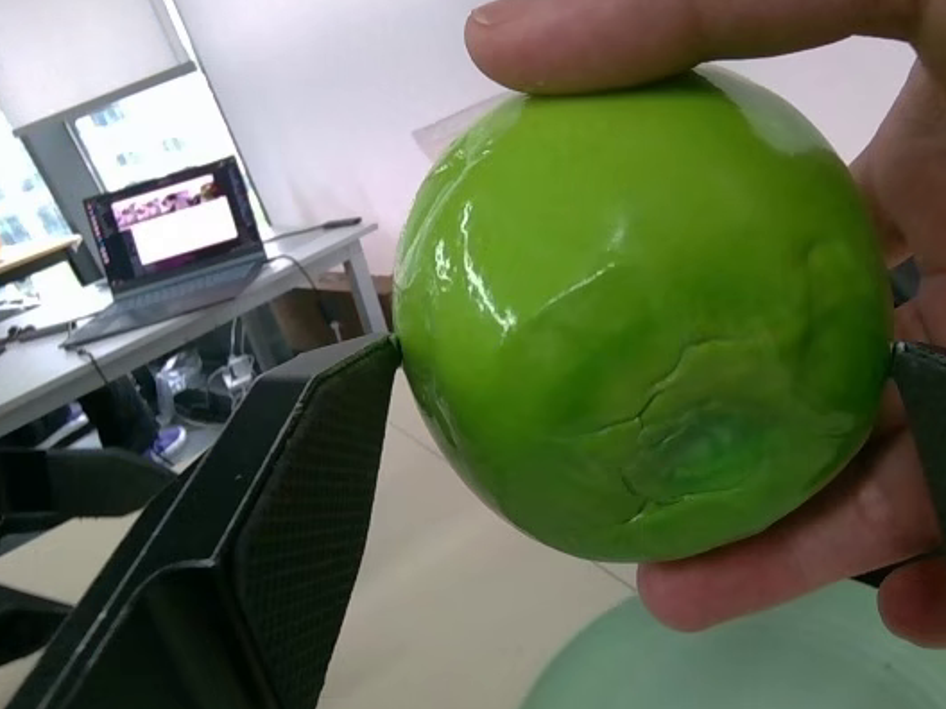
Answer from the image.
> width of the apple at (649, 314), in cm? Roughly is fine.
It measures about 7 centimeters.
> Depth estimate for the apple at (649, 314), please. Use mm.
I'd estimate 81 millimeters.
